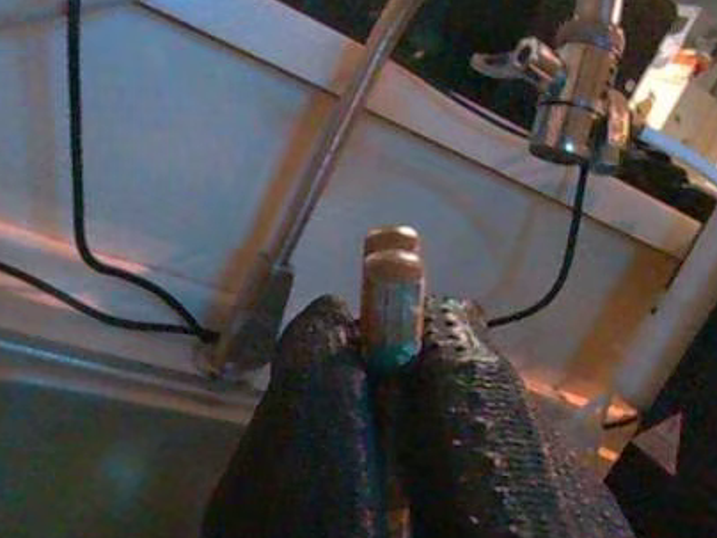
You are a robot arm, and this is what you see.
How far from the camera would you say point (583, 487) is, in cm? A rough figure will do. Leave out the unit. 7
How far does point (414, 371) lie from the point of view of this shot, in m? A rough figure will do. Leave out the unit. 0.08
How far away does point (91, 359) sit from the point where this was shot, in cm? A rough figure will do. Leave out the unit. 42
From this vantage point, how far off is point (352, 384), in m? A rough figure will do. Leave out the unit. 0.08
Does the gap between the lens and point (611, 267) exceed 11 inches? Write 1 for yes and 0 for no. 1
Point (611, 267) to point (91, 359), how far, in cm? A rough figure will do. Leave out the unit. 44
